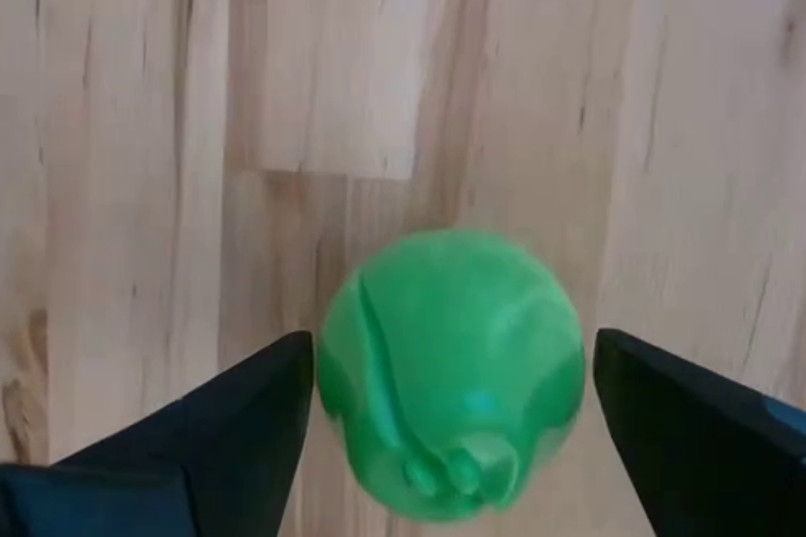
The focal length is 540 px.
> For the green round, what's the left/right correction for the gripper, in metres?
0.004 left
